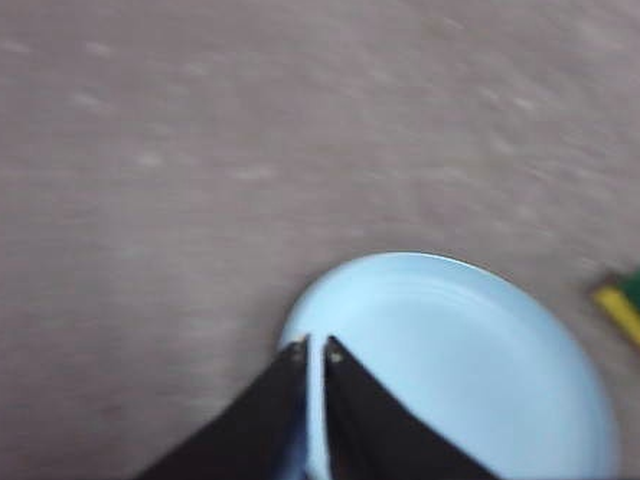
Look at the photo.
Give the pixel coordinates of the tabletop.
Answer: 134,139
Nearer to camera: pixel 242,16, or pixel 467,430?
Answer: Pixel 467,430
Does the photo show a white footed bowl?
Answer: No
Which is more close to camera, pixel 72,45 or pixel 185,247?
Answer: Pixel 185,247
